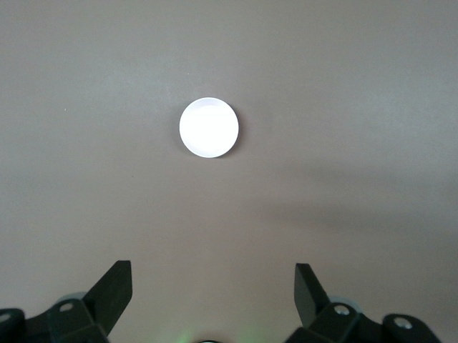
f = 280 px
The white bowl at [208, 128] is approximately 0.12m in width.
